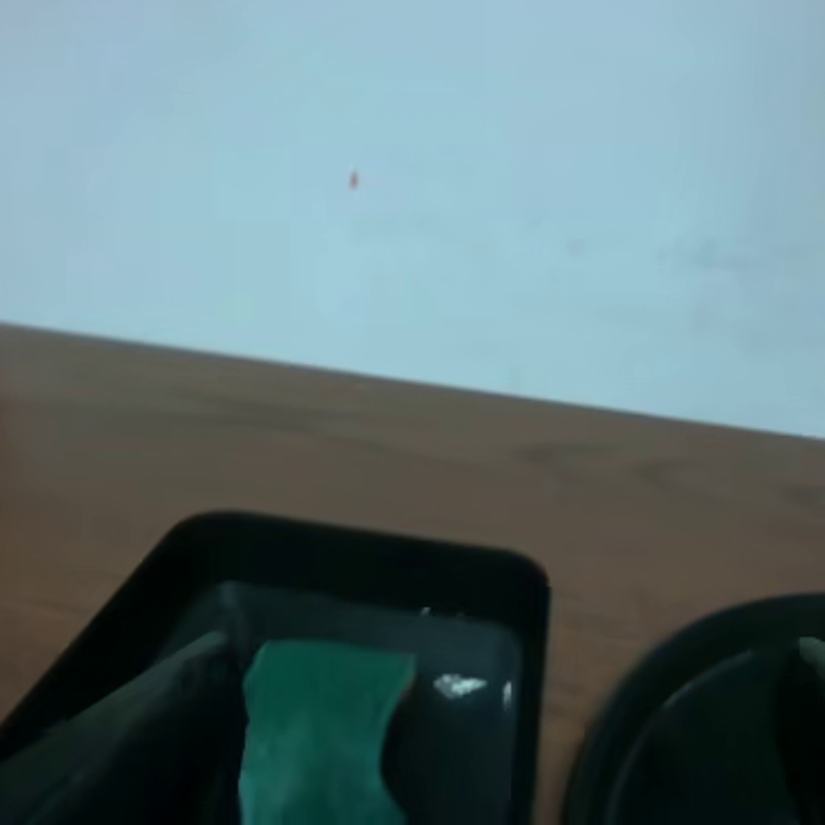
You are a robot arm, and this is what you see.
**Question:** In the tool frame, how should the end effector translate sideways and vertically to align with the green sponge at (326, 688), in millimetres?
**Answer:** 74mm left, 158mm down

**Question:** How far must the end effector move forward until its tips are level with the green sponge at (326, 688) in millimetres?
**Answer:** about 148mm

